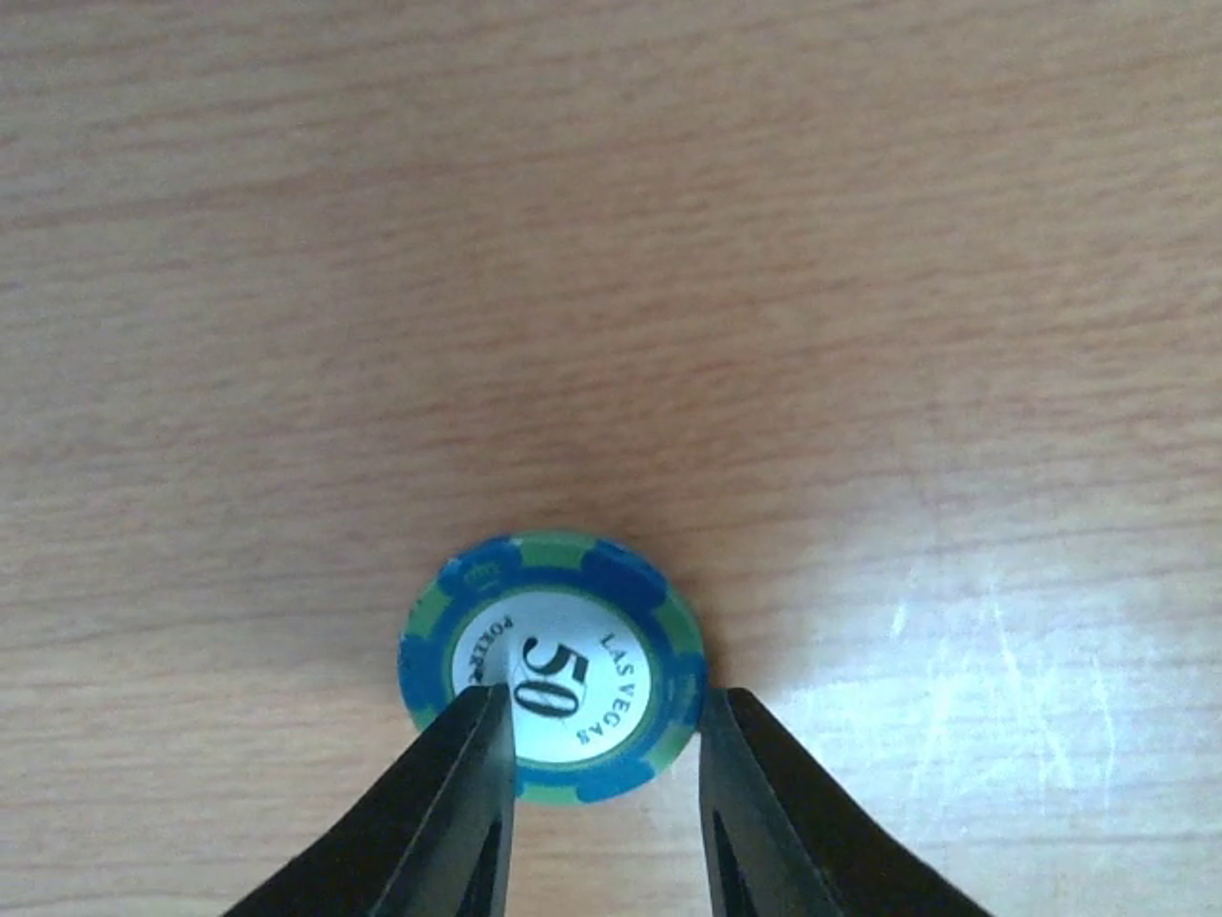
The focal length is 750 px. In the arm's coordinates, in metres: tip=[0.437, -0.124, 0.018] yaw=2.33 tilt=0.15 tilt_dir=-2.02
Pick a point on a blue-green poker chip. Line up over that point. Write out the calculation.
Blue-green poker chip: pixel (566, 616)
Spot straight below the gripper: (609, 725)
Gap right in the picture ≈ -0.005 m
Gap up in the picture ≈ 0.015 m
Picture right, in the arm's axes = (cos(yaw), sin(yaw)) = (cos(2.33), sin(2.33)) = (-0.688, 0.725)
Picture up, in the arm's axes = (-sin(yaw), cos(yaw)) = (-0.725, -0.688)
Move = gap right × picture right + gap up × picture up = -0.005 × (-0.688, 0.725) + 0.015 × (-0.725, -0.688) = (-0.007, -0.014) m
Target = tip + move = (0.437, -0.124) + (-0.007, -0.014) = (0.430, -0.138) m
Length of the move = √((-0.007)² + (-0.014)²) = 0.016 m
Already lined up (within 0.02 m)? 0.016 < 0.02, so yes
